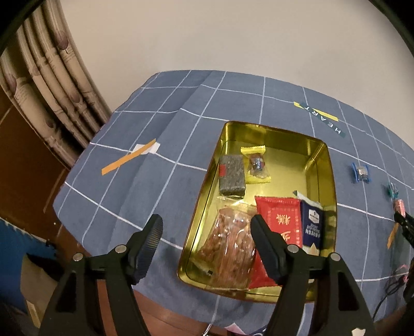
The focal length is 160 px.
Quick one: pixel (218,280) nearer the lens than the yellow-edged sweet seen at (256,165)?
yep

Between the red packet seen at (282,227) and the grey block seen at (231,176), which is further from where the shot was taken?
grey block

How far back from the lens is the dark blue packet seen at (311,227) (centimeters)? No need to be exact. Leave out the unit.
17

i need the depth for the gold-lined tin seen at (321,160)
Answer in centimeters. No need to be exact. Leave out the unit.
22

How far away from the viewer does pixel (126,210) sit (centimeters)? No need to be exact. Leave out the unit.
22

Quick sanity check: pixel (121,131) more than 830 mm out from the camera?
nope

